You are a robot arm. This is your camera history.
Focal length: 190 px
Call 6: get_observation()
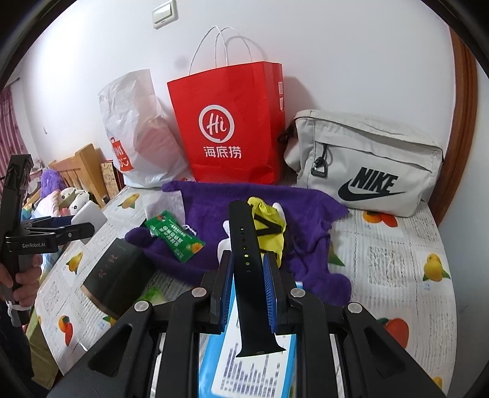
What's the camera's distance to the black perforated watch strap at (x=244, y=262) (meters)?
0.119
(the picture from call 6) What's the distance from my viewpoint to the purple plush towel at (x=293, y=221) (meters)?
0.338
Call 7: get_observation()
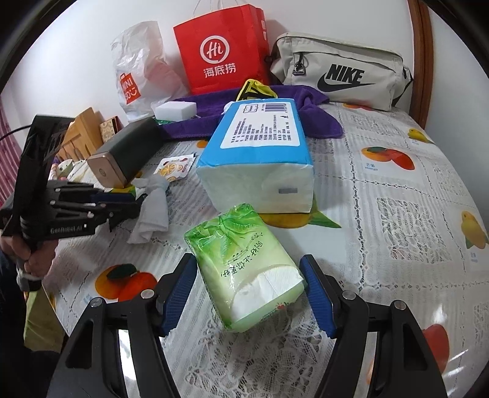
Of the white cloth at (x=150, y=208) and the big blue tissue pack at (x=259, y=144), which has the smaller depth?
big blue tissue pack
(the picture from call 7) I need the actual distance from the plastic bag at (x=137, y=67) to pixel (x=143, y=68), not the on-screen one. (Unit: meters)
0.023
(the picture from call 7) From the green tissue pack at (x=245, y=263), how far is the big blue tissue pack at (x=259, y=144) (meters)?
0.090
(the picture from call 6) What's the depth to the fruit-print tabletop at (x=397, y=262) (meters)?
0.239
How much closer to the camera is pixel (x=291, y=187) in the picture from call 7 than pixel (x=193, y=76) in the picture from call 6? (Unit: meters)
0.161
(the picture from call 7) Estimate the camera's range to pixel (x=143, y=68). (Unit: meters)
0.354
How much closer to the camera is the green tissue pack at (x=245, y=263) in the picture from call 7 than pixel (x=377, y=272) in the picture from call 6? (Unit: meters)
0.132
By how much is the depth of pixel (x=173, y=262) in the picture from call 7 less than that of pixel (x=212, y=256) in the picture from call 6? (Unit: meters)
0.153
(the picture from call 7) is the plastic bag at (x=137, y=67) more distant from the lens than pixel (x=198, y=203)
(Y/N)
Y
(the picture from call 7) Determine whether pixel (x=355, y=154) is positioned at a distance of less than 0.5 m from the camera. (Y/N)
Y
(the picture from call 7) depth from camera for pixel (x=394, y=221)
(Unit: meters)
0.139
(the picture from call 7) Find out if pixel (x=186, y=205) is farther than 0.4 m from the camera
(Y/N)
N
